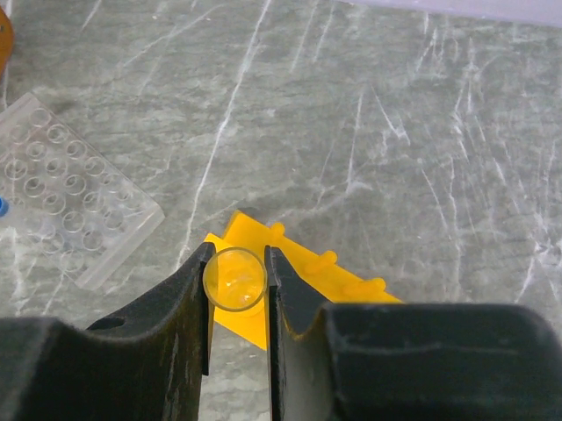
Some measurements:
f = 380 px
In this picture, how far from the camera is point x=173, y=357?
Point x=173, y=357 sits about 2.8 inches away.
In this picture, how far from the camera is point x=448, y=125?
Point x=448, y=125 sits about 14.4 inches away.
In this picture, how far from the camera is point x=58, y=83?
Point x=58, y=83 sits about 12.2 inches away.
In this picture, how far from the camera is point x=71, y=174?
Point x=71, y=174 sits about 11.4 inches away.
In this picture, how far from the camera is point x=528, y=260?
Point x=528, y=260 sits about 13.4 inches away.
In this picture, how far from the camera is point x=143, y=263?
Point x=143, y=263 sits about 11.2 inches away.
